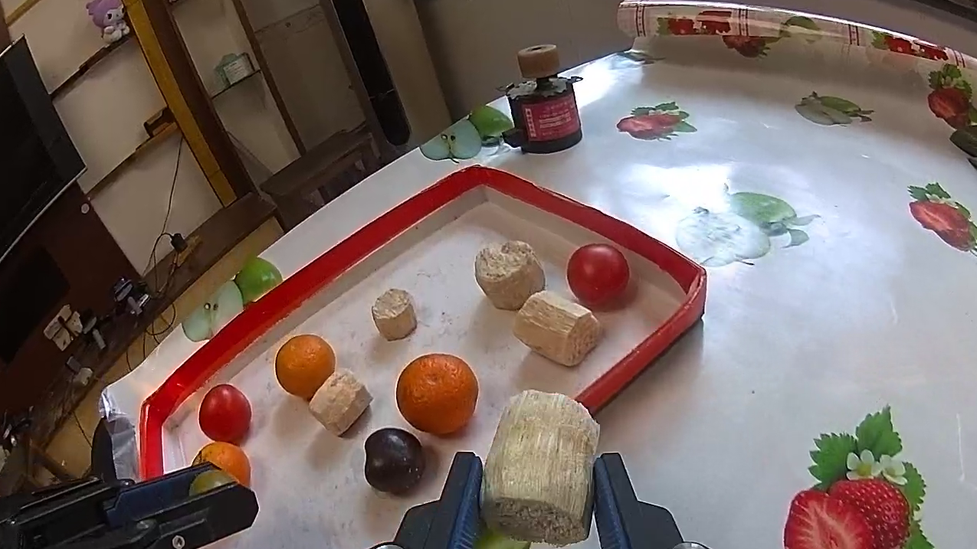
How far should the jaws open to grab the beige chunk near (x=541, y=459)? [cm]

2.7 cm

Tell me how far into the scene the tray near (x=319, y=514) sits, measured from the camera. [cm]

19.3 cm

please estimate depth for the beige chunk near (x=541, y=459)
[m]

0.113 m

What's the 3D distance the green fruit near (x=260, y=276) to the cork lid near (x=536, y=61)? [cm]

27.7 cm

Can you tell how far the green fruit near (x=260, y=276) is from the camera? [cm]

32.3 cm

